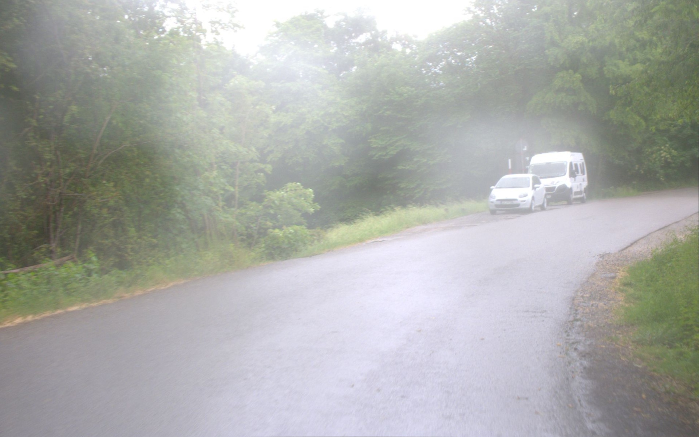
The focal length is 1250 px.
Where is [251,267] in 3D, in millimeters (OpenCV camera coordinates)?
(-1733, 965, 22511)

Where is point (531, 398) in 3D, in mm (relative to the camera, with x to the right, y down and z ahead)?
(1404, 1391, 9485)

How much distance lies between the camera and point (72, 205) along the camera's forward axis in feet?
83.1

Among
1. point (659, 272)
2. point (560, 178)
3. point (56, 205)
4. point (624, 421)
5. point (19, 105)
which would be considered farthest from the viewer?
point (560, 178)

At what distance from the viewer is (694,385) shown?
1070cm

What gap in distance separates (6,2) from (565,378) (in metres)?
18.3

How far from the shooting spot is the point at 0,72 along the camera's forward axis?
23.0m

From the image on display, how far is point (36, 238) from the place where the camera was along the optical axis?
24.9 meters

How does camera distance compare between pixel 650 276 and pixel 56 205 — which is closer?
pixel 650 276

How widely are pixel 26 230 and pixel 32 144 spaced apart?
433 cm

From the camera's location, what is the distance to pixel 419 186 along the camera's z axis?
255ft

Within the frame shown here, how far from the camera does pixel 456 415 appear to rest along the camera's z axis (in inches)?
341

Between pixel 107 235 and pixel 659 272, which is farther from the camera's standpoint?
pixel 107 235

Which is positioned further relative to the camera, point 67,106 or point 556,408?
point 67,106

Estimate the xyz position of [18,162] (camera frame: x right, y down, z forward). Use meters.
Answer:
(-6.43, -0.99, 24.41)

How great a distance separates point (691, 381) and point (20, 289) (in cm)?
1015

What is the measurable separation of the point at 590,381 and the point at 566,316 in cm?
462

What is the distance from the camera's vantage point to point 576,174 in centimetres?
5594

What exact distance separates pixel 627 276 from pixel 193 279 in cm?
711

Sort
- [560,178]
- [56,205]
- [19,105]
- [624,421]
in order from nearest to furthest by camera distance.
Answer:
[624,421] → [56,205] → [19,105] → [560,178]

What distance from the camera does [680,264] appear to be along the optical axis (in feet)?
63.4

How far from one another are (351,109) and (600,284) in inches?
2374

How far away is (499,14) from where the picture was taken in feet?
251
